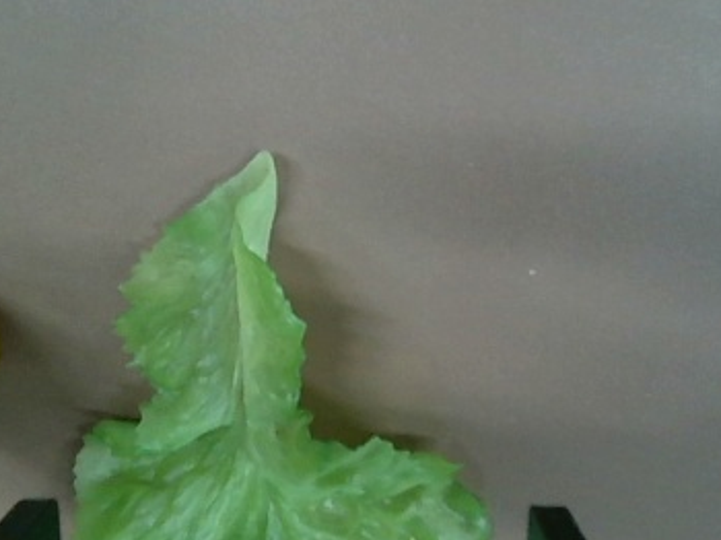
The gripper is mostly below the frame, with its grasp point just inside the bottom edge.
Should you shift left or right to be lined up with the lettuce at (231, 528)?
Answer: Left.
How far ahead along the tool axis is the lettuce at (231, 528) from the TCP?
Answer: 0.07 m.
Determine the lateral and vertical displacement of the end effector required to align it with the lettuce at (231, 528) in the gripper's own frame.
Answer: 0.03 m left / 0.04 m down.
